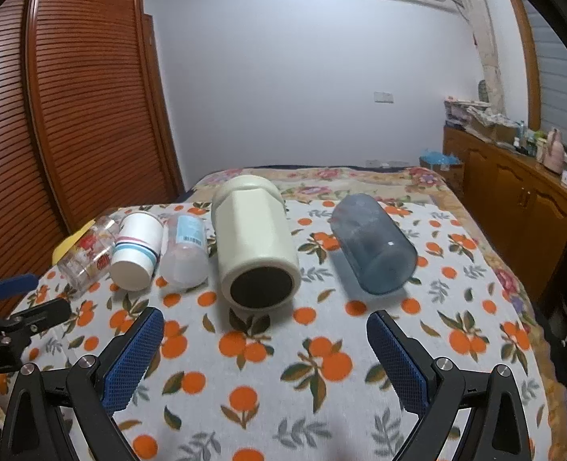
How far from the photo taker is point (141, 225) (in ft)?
0.873

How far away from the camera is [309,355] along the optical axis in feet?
0.582

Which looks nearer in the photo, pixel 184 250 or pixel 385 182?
pixel 184 250

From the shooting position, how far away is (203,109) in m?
1.979

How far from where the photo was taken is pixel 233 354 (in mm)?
182

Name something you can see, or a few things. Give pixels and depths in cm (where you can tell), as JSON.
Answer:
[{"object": "table", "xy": [312, 394], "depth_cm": 14.8}, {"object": "big cream cup", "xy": [254, 246], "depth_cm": 19.3}, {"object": "blue see-through cup", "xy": [372, 248]}]

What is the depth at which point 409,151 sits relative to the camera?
1945 mm

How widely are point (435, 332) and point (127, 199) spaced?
1.183 metres

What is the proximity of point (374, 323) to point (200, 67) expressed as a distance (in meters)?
2.365

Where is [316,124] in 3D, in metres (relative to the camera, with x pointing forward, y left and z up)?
(1.958, -0.290, 0.900)

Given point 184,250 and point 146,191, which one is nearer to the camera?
point 184,250

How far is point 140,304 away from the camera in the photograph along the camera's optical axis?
0.757ft

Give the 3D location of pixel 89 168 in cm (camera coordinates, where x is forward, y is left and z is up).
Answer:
(72.5, 75.7, 25.8)

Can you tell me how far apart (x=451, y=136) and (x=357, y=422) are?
2.263 meters

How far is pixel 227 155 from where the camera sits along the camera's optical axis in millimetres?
2196

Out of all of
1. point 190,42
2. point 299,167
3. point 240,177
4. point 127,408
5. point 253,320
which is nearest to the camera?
point 127,408

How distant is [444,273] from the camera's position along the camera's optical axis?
23.7cm

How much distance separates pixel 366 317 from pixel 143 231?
10.34 inches
